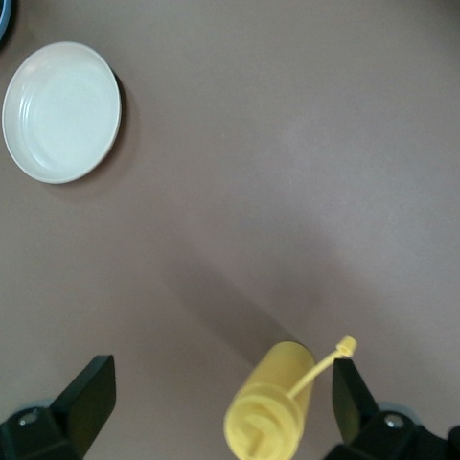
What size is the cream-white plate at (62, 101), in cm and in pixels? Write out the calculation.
Physical size ≈ 20.0 cm
Edges: (61, 42), (61, 182)
Apparent size = 182 − 42 = 140 px
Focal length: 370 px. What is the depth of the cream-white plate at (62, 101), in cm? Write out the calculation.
Distance from the camera = focal length × physical size / apparent size = 370 × 20.0 / 140 = 52.9 cm
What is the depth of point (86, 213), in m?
0.534
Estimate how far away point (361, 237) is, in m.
0.440
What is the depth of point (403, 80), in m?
0.432
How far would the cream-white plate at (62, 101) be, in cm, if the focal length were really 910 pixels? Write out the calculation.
Distance from the camera = focal length × physical size / apparent size = 910 × 20.0 / 140 = 130.0 cm
